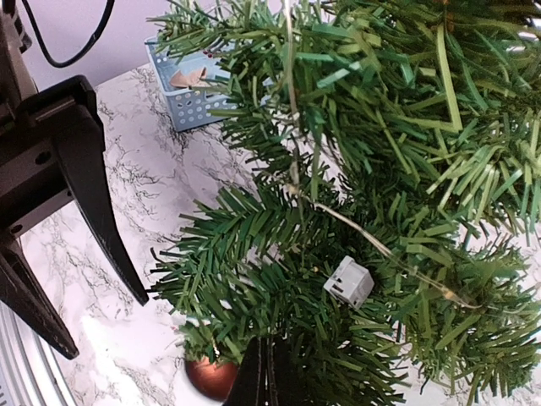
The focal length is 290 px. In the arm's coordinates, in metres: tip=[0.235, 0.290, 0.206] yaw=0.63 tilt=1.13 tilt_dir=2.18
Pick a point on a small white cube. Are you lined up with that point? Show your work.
Small white cube: at (350, 283)
Where the gripper would land if it went straight down: (259, 380)
Error right in the picture ≈ 0.037 m
Error up in the picture ≈ 0.029 m
Picture right, in the arm's axes = (cos(yaw), sin(yaw)) = (cos(0.63), sin(0.63)) = (0.808, 0.589)
Picture up, in the arm's axes = (-sin(yaw), cos(yaw)) = (-0.589, 0.808)
Move = error right × picture right + error up × picture up = 0.037 × (0.808, 0.589) + 0.029 × (-0.589, 0.808) = (0.013, 0.045) m
Goal = tip + move = (0.235, 0.290) + (0.013, 0.045) = (0.248, 0.335) m
Length of the move = √(0.013² + 0.045²) = 0.047 m
Lined up (within 0.02 m)? 0.047 ≥ 0.02, so no
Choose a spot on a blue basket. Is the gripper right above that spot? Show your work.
Blue basket: at (188, 106)
Where the gripper would land if it went straight down: (259, 380)
Error right in the picture ≈ -0.111 m
Error up in the picture ≈ 0.369 m
Picture right, in the arm's axes = (cos(yaw), sin(yaw)) = (cos(0.63), sin(0.63)) = (0.808, 0.589)
Picture up, in the arm's axes = (-sin(yaw), cos(yaw)) = (-0.589, 0.808)
Move = error right × picture right + error up × picture up = -0.111 × (0.808, 0.589) + 0.369 × (-0.589, 0.808) = (-0.307, 0.233) m
Goal = tip + move = (0.235, 0.290) + (-0.307, 0.233) = (-0.072, 0.523) m
Length of the move = √((-0.307)² + 0.233²) = 0.385 m
Lined up (within 0.02 m)? 0.385 ≥ 0.02, so no
